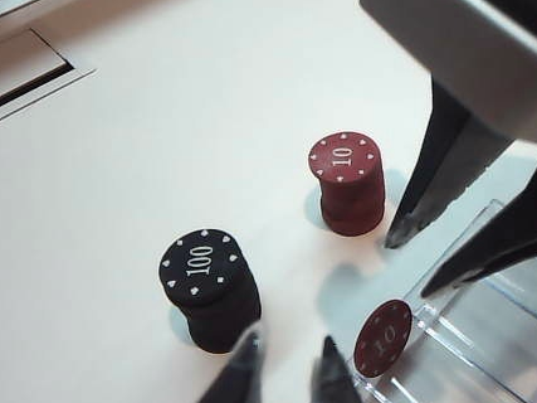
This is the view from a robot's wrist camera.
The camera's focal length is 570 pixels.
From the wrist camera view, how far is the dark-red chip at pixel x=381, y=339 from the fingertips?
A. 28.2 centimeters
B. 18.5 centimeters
B. 18.5 centimeters
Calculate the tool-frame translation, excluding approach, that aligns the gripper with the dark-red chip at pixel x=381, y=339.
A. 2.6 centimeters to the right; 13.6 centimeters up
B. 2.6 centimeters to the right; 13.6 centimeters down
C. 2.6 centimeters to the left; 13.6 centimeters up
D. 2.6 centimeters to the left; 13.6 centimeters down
B. 2.6 centimeters to the right; 13.6 centimeters down
